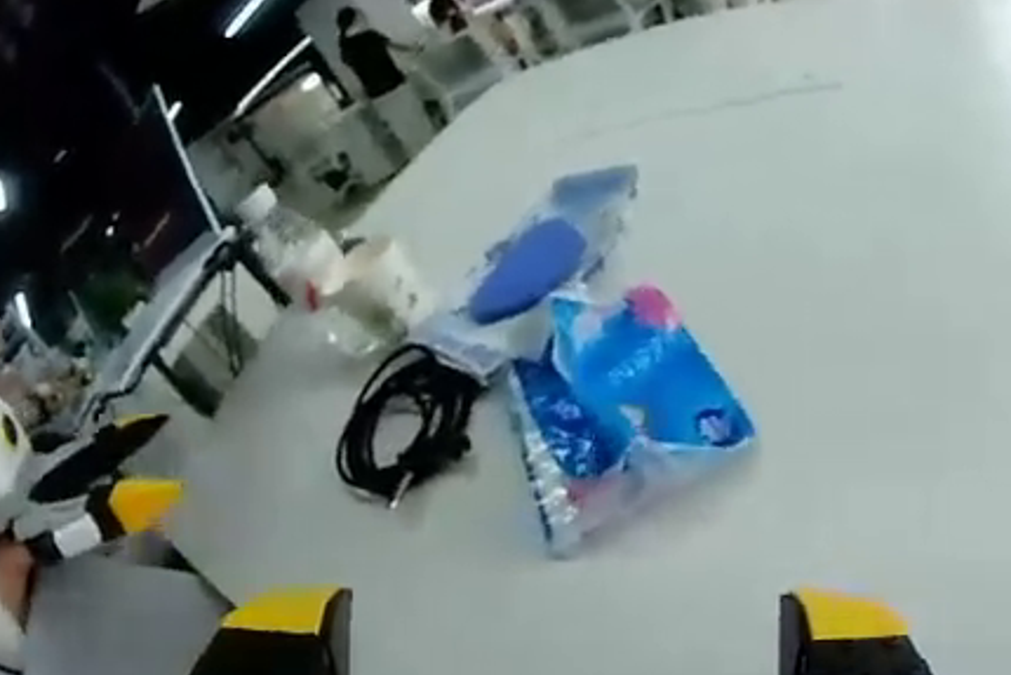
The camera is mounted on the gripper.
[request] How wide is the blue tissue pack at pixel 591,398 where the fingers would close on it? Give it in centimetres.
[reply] Roughly 11 cm
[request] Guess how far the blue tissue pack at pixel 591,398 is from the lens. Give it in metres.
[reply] Roughly 0.24 m
